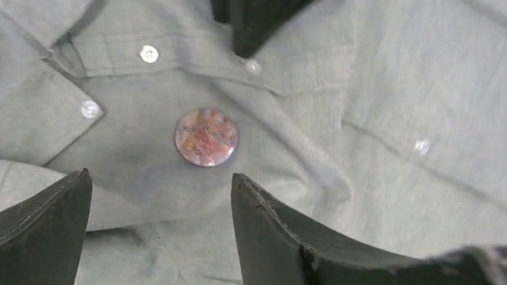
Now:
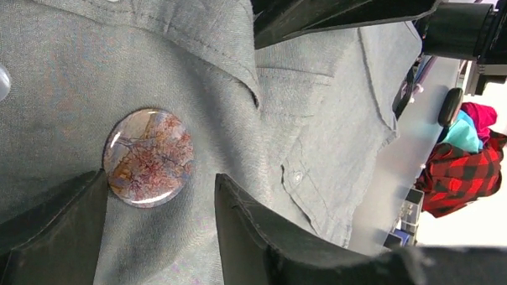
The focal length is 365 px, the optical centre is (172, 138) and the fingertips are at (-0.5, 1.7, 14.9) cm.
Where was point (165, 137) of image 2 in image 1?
[212, 122]
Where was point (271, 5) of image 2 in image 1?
[242, 23]
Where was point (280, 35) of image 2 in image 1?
[257, 40]
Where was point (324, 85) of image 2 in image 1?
[345, 52]
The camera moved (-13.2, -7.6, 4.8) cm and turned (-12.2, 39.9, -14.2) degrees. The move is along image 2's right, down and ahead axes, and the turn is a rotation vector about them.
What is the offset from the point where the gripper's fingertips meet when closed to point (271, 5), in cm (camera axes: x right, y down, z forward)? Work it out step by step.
In image 1: (242, 23)
Lens distortion: small
Corrected for the turn = (242, 23) rotated by (12.2, -39.9, 14.2) degrees = (11, -99)
Parallax in x = 11 - 271 = -260 px
Pixels from centre = 11 - 172 = -161 px
Depth = (focal length · move right - pixels from centre · move ahead) / parallax = (365 · (-13.2) - (-161) · 4.8) / (-260) = (-4818 - (-772.8)) / (-260) = -4045.2 / (-260) = 15.6 cm
Right of the camera = (x - centre x) · depth / focal length = (271 - 172) · 15.6 / 365 = 4.2 cm
Down from the camera = (y - centre y) · depth / focal length = (5 - 138) · 15.6 / 365 = -5.7 cm
Offset = (right, down, depth) - fingertips = (4.2, -5.7, 15.6) - (-0.5, 1.7, 14.9) = (4.7, -7.4, 0.7) cm
Between the fingers? no
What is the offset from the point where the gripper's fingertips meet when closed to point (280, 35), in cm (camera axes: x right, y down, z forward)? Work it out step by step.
In image 1: (257, 40)
Lens distortion: small
Corrected for the turn = (257, 40) rotated by (12.2, -39.9, 14.2) degrees = (24, -69)
Parallax in x = 24 - 280 = -256 px
Pixels from centre = 24 - 172 = -148 px
Depth = (focal length · move right - pixels from centre · move ahead) / parallax = (365 · (-13.2) - (-148) · 4.8) / (-256) = (-4818 - (-710.4)) / (-256) = -4107.6 / (-256) = 16.0 cm
Right of the camera = (x - centre x) · depth / focal length = (280 - 172) · 16.0 / 365 = 4.7 cm
Down from the camera = (y - centre y) · depth / focal length = (35 - 138) · 16.0 / 365 = -4.5 cm
Offset = (right, down, depth) - fingertips = (4.7, -4.5, 16.0) - (-0.5, 1.7, 14.9) = (5.2, -6.2, 1.1) cm
Between the fingers? no
